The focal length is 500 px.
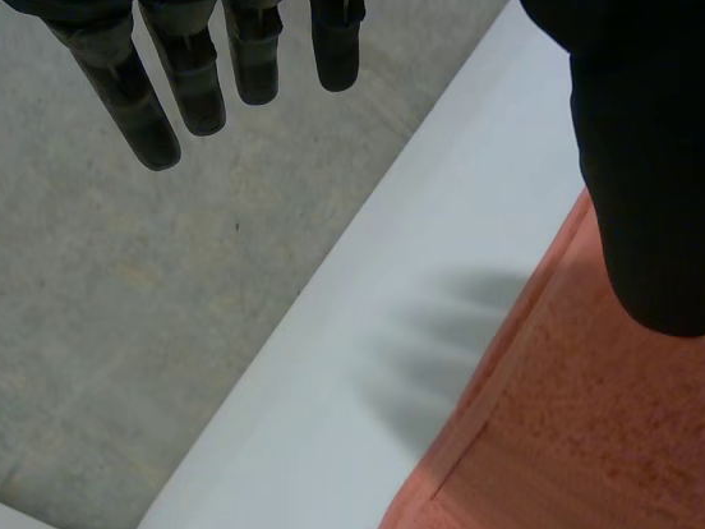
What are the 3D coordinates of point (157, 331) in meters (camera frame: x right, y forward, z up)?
(-0.248, 0.634, -0.086)

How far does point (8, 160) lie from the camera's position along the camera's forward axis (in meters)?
0.538

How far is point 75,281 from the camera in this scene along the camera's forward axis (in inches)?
23.12

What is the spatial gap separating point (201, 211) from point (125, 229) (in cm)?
9.0

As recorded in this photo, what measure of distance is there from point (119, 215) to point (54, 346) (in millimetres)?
176

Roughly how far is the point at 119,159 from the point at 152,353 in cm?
24.0

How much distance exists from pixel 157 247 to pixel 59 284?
11.7 centimetres

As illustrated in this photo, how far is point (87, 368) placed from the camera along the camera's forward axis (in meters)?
0.611

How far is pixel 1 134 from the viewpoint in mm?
532

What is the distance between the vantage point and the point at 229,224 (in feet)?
2.111

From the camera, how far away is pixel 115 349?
0.619m

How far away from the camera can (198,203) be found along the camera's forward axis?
62.4 centimetres

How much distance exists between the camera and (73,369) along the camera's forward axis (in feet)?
1.984

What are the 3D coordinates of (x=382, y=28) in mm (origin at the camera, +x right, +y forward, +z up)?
(40, 670, 312)

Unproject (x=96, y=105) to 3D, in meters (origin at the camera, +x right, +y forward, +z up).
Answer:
(-0.285, 0.560, 0.177)

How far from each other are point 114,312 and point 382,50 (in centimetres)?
48.2

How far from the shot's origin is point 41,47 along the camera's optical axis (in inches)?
20.89

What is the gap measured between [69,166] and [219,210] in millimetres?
171
